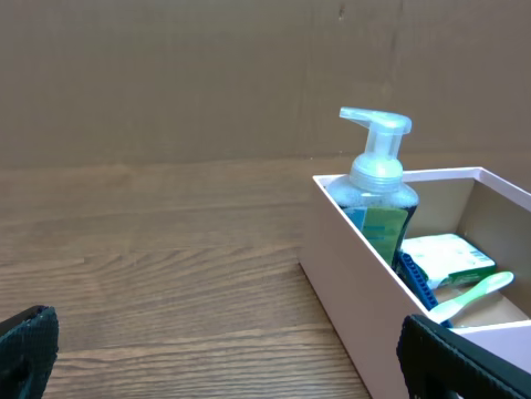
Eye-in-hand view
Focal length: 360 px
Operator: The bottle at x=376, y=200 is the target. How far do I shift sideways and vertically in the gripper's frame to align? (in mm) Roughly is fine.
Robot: 128 to the right, 62 down
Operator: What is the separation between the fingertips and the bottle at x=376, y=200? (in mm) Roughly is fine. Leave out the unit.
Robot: 248
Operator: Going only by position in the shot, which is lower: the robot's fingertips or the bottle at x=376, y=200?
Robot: the robot's fingertips
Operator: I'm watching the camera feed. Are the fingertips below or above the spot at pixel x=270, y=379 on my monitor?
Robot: above
